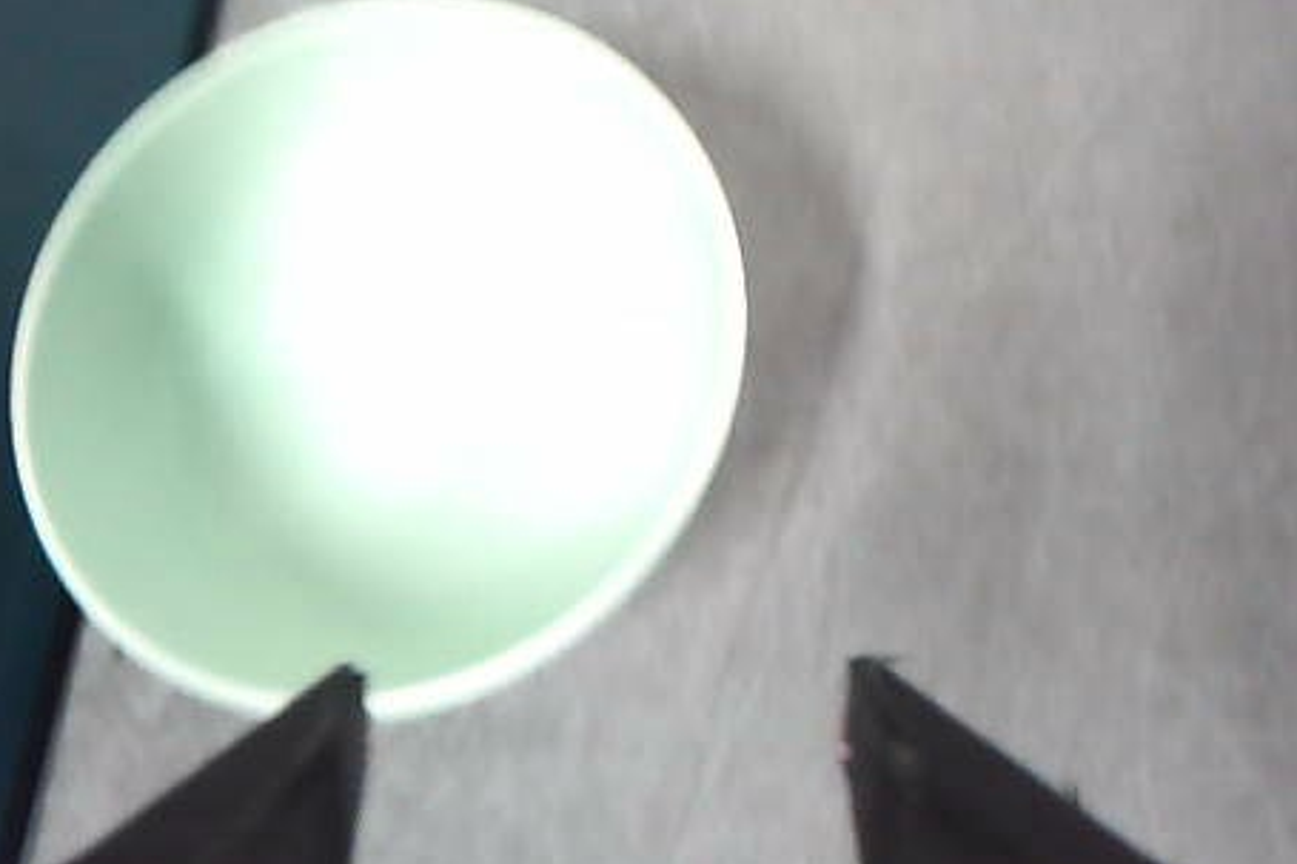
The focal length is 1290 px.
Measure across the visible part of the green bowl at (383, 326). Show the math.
Actual span ≈ 13.8 cm
Opposite edges: (15, 353), (742, 353)
Span in the image = 742 - 15 = 727 px
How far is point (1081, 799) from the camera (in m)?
0.237
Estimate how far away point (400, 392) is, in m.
0.290
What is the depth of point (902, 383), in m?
0.267
